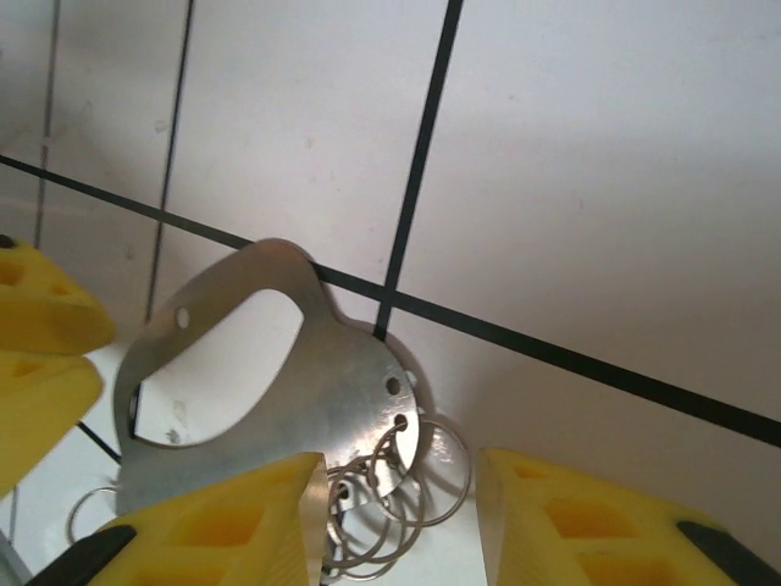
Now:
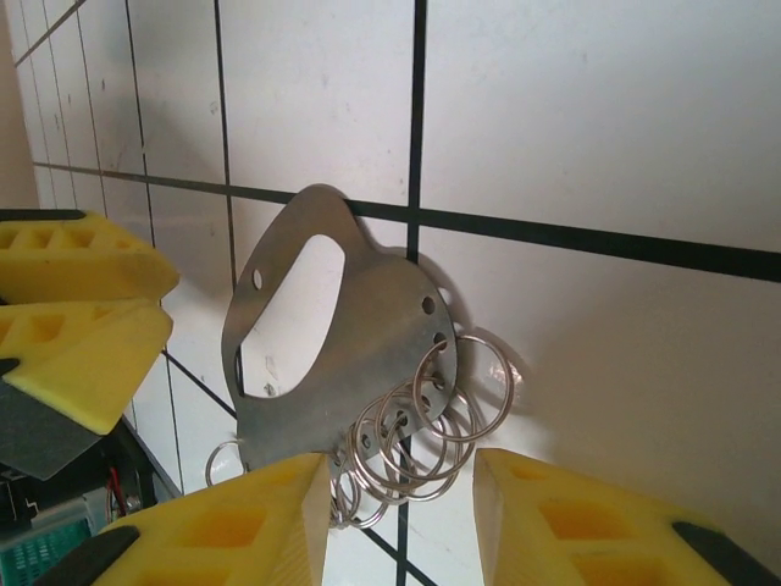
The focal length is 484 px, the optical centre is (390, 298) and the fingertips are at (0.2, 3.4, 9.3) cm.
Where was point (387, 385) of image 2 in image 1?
[333, 454]
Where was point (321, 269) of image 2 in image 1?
[269, 323]
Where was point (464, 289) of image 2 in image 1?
[431, 376]
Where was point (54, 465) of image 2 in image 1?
out of view
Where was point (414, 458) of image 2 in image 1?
[347, 532]
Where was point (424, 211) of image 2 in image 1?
[400, 295]
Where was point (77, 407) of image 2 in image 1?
out of view
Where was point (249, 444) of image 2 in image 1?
[133, 494]
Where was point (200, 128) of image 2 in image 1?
[136, 143]
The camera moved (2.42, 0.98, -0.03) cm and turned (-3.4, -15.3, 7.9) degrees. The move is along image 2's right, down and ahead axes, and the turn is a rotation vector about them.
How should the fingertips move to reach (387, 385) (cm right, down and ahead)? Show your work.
Same point in image 1: (333, 454)
Lens distortion: small
Without the rotation = (333, 454) rotated by (3.4, 15.3, -7.9) degrees = (483, 422)
Shift in x = 483 - 387 = 96 px
Pixels from centre = 483 - 390 = 93 px
Depth = (focal length * move right - pixels from centre * move ahead) / shift = (484 * 2.42 - 93 * (-0.03)) / 96 = (1171.28 - (-2.79)) / 96 = 1174.07 / 96 = 12.2 cm
Right of the camera = (x - centre x) * depth / focal length = (387 - 390) * 12.2 / 484 = -0.1 cm
Down from the camera = (y - centre y) * depth / focal length = (385 - 298) * 12.2 / 484 = 2.2 cm
Offset = (right, down, depth) - fingertips = (-0.1, 2.2, 12.2) - (0.2, 3.4, 9.3) = (-0.3, -1.2, 2.9) cm
Between the fingers? no
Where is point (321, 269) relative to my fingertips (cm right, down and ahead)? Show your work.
Same point in image 1: (269, 323)
Lens distortion: small
Without the rotation = (269, 323) rotated by (3.4, 15.3, -7.9) degrees = (403, 301)
Shift in x = 403 - 321 = 82 px
Pixels from centre = 403 - 390 = 13 px
Depth = (focal length * move right - pixels from centre * move ahead) / shift = (484 * 2.42 - 13 * (-0.03)) / 82 = (1171.28 - (-0.39)) / 82 = 1171.67 / 82 = 14.3 cm
Right of the camera = (x - centre x) * depth / focal length = (321 - 390) * 14.3 / 484 = -2.0 cm
Down from the camera = (y - centre y) * depth / focal length = (269 - 298) * 14.3 / 484 = -0.9 cm
Offset = (right, down, depth) - fingertips = (-2.0, -0.9, 14.3) - (0.2, 3.4, 9.3) = (-2.2, -4.3, 5.0) cm
Between the fingers? no
